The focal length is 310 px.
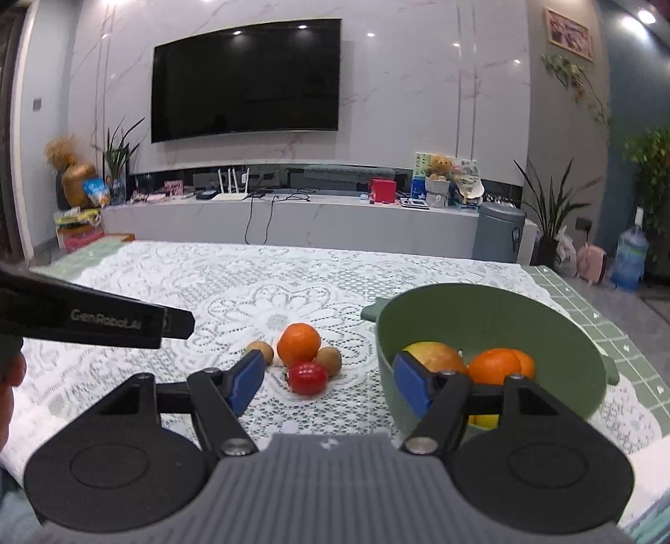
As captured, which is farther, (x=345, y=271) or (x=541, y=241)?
(x=541, y=241)

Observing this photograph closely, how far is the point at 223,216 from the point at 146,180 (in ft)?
2.94

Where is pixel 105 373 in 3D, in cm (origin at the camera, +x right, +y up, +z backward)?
(-24.3, -9.9, -26.4)

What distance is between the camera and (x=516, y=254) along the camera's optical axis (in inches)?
54.19

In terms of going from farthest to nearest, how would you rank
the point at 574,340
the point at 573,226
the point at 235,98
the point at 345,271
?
the point at 573,226 → the point at 235,98 → the point at 345,271 → the point at 574,340

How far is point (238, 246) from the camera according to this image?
63.6cm

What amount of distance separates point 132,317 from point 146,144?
227.3 centimetres

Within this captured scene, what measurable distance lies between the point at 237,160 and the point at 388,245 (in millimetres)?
1063

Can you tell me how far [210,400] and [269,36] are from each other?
77.53 inches

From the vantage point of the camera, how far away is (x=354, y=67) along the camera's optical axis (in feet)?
4.92

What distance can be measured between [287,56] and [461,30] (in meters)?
1.08

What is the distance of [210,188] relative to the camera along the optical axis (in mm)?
1868

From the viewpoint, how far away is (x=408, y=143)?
1676 mm

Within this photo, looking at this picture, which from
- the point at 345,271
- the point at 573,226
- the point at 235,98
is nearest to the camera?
the point at 345,271

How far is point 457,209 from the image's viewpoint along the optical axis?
64.10 inches

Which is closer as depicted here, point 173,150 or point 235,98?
point 235,98

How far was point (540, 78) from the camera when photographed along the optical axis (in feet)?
4.49

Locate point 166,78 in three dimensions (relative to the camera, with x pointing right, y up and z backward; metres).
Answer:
(-1.052, 1.299, -1.491)

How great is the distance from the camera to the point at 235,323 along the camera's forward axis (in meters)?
0.37

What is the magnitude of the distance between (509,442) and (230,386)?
0.08 metres

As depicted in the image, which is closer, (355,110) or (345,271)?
(345,271)

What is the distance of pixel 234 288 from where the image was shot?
1.514ft

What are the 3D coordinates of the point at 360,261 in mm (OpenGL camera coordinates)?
(55, 37, -578)
